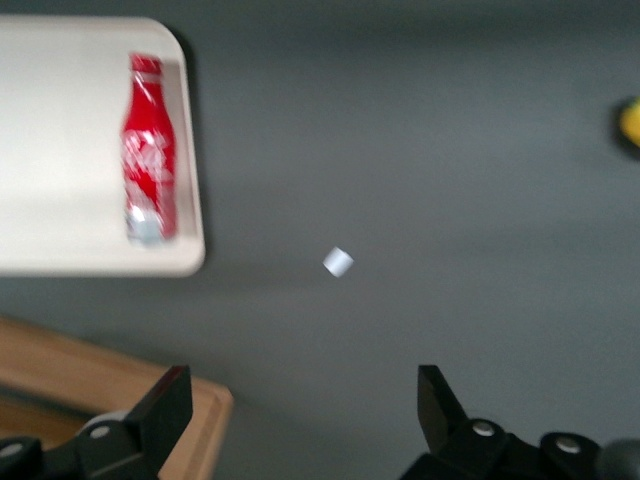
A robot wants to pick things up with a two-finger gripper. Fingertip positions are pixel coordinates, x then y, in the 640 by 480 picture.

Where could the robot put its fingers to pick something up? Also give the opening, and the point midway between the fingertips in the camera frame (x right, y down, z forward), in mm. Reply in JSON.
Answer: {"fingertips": [[114, 150], [195, 173]], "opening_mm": 86, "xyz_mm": [-178, -82, 404]}

